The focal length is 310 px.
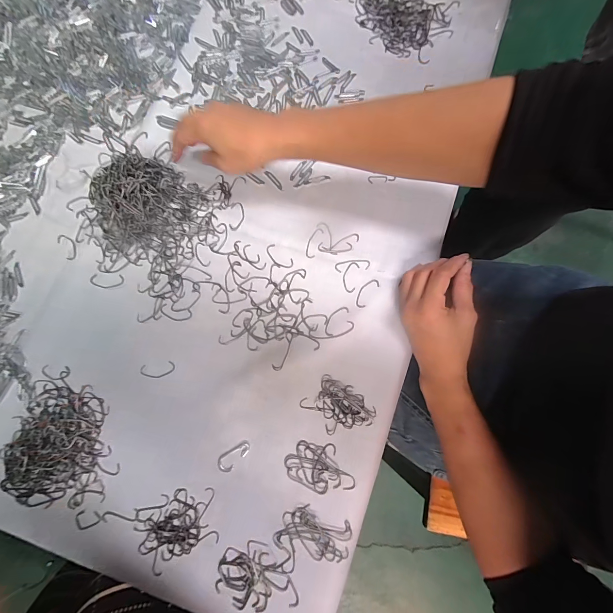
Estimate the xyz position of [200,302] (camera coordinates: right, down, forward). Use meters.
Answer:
(-0.125, -0.005, 0.361)

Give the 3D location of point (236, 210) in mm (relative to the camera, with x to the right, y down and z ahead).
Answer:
(-88, -121, 382)

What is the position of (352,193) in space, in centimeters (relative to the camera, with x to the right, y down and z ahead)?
(5.8, -14.1, 38.0)

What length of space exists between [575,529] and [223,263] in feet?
1.417

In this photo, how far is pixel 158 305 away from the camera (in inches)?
14.17

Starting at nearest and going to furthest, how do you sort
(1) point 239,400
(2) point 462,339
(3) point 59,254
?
(2) point 462,339
(1) point 239,400
(3) point 59,254

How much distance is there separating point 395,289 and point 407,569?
1.106 meters

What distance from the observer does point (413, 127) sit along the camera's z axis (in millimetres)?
251

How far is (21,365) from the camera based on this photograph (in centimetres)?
34.7

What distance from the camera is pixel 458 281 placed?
1.024 ft

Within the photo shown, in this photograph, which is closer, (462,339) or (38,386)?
(462,339)

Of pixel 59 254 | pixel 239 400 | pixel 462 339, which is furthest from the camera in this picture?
pixel 59 254

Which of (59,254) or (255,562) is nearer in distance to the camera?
(255,562)

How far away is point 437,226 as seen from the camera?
367 millimetres

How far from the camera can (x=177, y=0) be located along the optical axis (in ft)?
1.451

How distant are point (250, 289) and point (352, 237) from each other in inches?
5.47

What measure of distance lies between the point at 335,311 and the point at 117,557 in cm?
33.7

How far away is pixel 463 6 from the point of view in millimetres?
432

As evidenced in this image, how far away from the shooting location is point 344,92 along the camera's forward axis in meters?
0.410

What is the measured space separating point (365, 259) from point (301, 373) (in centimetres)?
15.5

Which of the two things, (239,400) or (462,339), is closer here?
(462,339)

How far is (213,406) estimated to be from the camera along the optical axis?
33.7 cm

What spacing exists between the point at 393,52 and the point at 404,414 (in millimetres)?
499
